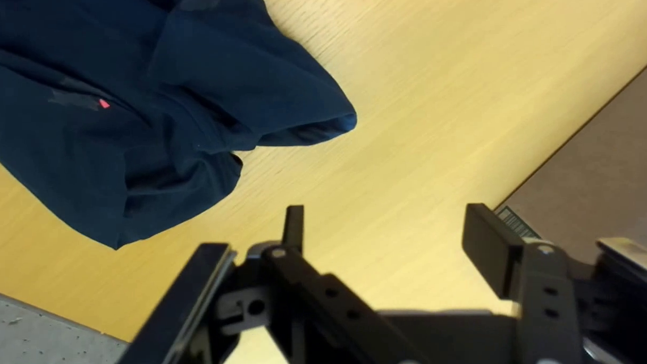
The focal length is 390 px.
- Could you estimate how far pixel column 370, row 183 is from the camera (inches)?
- 17.1 in.
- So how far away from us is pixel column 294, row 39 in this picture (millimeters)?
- 323 mm.
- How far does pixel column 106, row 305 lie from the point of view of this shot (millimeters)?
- 434 mm.
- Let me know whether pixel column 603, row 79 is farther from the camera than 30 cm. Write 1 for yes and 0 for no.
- 1
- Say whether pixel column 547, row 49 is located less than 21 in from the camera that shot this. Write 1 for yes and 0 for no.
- 1
